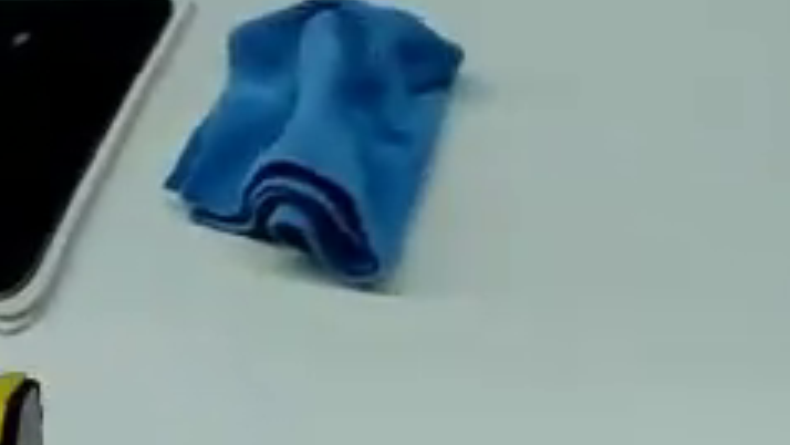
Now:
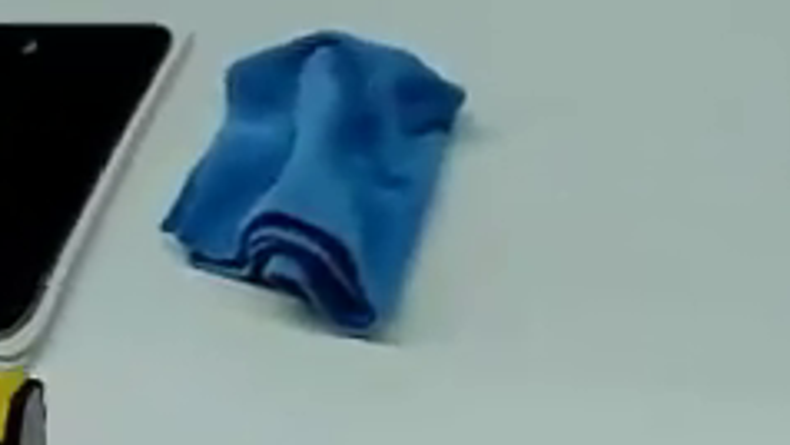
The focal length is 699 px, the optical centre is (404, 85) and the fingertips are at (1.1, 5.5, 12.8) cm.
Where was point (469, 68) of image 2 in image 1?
[466, 32]
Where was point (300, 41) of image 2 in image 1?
[301, 5]
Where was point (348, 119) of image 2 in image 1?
[350, 77]
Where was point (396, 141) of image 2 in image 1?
[398, 97]
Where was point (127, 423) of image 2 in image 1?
[132, 382]
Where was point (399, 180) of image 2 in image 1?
[402, 136]
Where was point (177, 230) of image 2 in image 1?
[181, 188]
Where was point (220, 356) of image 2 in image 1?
[223, 315]
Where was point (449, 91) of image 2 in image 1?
[448, 50]
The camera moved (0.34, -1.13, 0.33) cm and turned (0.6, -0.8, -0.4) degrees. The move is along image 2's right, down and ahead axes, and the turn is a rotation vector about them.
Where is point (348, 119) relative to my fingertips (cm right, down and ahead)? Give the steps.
In image 1: (350, 77)
Lens distortion: small
With the camera's turn undone = (350, 77) rotated by (-0.6, 0.8, 0.4) degrees = (360, 84)
Parallax in y = 84 − 119 = -35 px
Pixels from centre = 84 − 85 = -1 px
Depth = (focal length × move down − pixels from centre × move ahead) / parallax = (699 × (-1.13) − (-1) × 0.33) / (-35) = (-789.87 − (-0.33)) / (-35) = -789.54 / (-35) = 22.6 cm
Right of the camera = (x − centre x) × depth / focal length = (348 − 404) × 22.6 / 699 = -1.8 cm
Down from the camera = (y − centre y) × depth / focal length = (119 − 85) × 22.6 / 699 = 1.1 cm
From the fingertips = (right, down, depth) − fingertips = (-1.8, 1.1, 22.6) − (1.1, 5.5, 12.8) = (-2.9, -4.4, 9.8) cm
If I closed now, would that point be between the fingertips? no
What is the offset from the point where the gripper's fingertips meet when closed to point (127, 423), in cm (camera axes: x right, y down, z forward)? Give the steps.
In image 1: (132, 382)
Lens distortion: too large to triangulate
Estimated depth ≈ 17.4 cm
Right of the camera ≈ -8.0 cm
Down from the camera ≈ 9.8 cm
From the fingertips = (right, down, depth) − fingertips = (-8.0, 9.8, 17.4) − (1.1, 5.5, 12.8) = (-9.1, 4.3, 4.6) cm
If I closed now, would that point be between the fingertips? no
